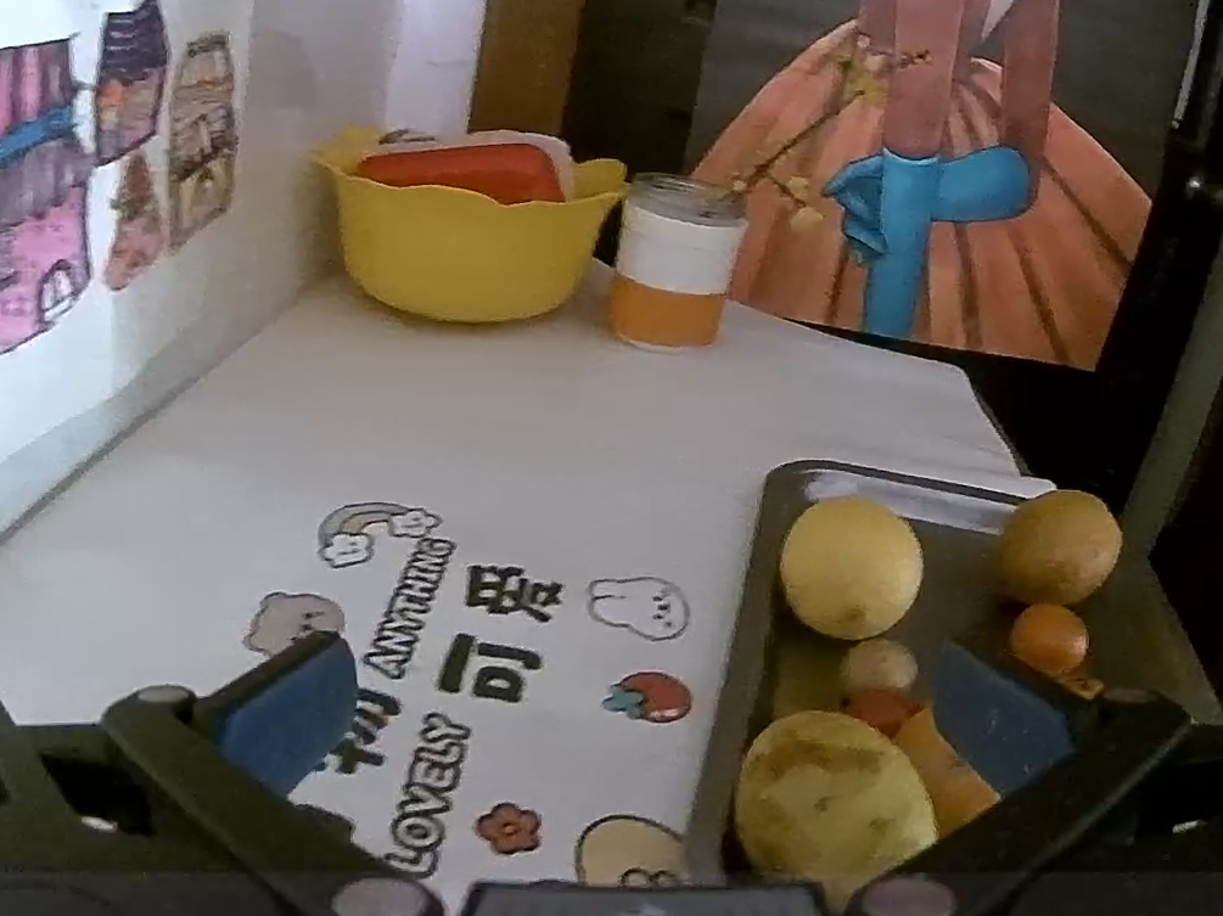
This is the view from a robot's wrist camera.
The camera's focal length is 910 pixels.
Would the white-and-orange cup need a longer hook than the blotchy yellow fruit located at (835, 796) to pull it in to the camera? yes
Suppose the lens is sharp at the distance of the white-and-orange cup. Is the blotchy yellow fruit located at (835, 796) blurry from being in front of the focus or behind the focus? in front of the focus
